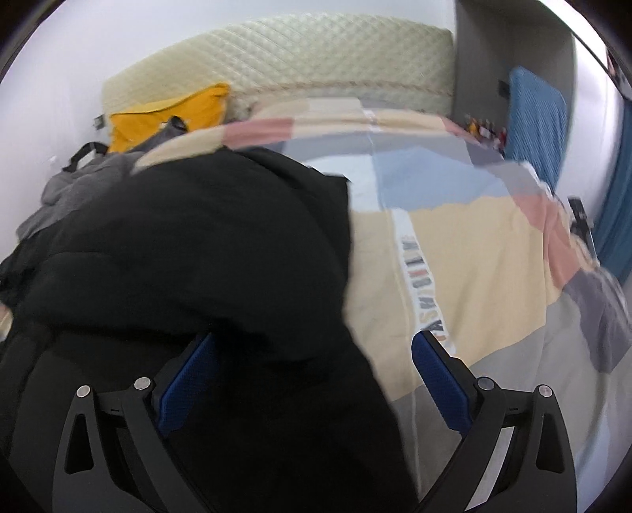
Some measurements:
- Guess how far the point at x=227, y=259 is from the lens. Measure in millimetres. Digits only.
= 113
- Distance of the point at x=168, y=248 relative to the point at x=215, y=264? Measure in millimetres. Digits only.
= 28
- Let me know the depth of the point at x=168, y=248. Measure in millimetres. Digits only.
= 108
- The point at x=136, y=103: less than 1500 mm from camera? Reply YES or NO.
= YES
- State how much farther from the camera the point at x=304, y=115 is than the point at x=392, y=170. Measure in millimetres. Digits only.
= 214
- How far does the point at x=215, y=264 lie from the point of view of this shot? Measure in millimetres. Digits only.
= 110
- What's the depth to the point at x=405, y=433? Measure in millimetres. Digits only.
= 106
